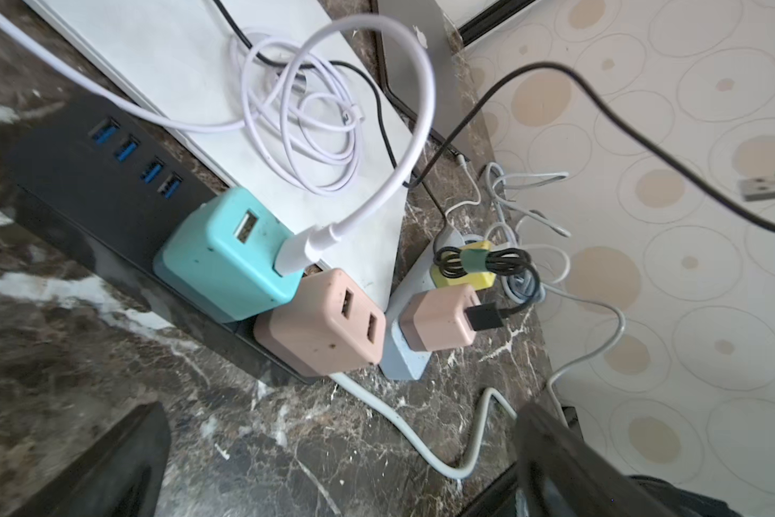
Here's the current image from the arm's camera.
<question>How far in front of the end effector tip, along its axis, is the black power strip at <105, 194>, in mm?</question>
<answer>65 mm.</answer>
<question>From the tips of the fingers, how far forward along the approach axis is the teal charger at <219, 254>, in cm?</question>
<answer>3.8 cm.</answer>
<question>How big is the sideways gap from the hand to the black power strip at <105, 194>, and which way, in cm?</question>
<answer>Left 8.9 cm.</answer>
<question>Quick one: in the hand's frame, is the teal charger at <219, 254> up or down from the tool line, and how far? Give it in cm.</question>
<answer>Up 2.6 cm.</answer>
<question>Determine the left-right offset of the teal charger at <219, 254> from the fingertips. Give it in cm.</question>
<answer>Left 3.9 cm.</answer>
